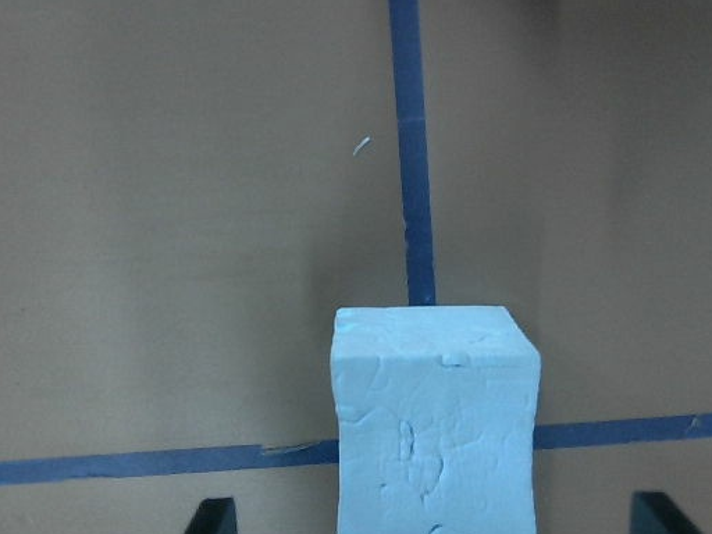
Estimate depth: the surface at 24,513. Report lengths in centimetres. Answer in JSON. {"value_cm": 28.6}
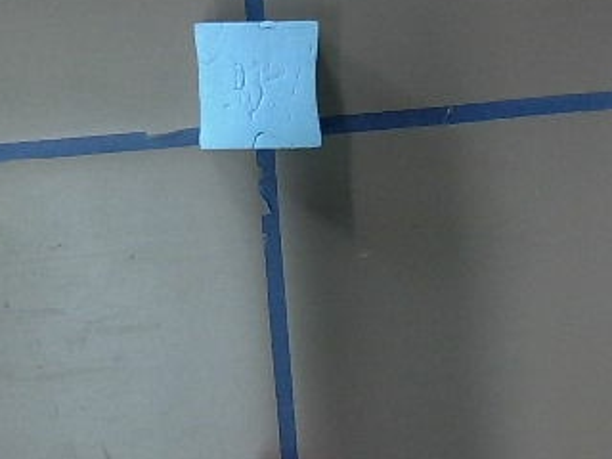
Estimate depth: the surface at 29,264. Report lengths in centimetres. Answer in JSON. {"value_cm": 50.2}
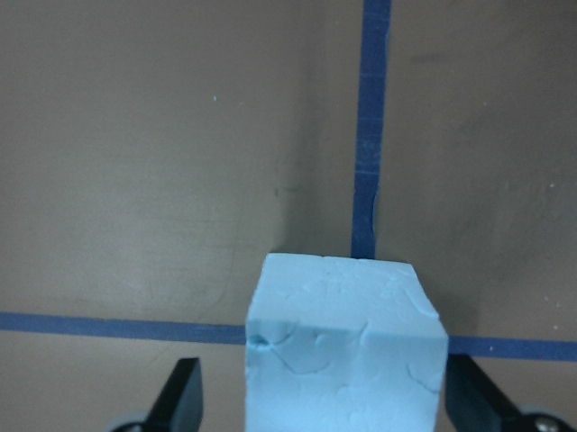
Estimate depth: the surface at 478,18. Report lengths in centimetres. Answer in JSON. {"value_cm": 14.8}
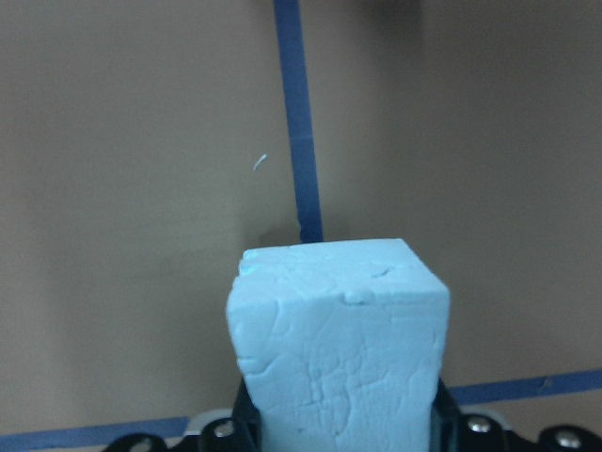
Estimate depth: the surface at 554,377. Report lengths in centimetres. Answer in JSON. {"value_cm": 22.1}
